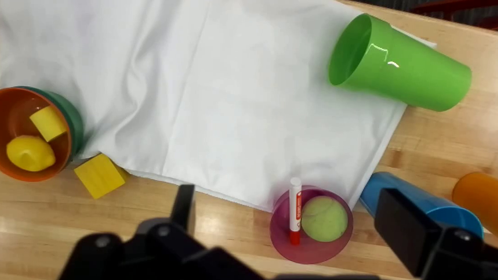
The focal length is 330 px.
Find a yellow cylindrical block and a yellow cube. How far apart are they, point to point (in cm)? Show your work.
Yellow cylindrical block: pixel (49, 123), depth ≈ 41.5 cm
Yellow cube: pixel (100, 176), depth ≈ 45.4 cm
Gap across the image ≈ 8.4 cm
Depth gap = 45.4 - 41.5 = 3.9 cm
Total distance = sqrt(gap across the image^2 + depth gap^2) = sqrt(8.4^2 + 3.9^2) = 9.3 cm
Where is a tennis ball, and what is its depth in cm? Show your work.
Location: (324, 219)
Edge pixels: (301, 219), (347, 219)
Size in pixels = 347 - 301 = 46 px
Real size ≈ 6.3 cm
Distance from the camera = focal length * real size / size in pixels = 330 * 6.3 / 46 = 45.2 cm
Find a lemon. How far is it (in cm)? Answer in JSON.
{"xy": [31, 153], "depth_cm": 42.5}
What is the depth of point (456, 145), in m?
0.491
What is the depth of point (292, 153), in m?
0.490
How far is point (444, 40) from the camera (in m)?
0.451
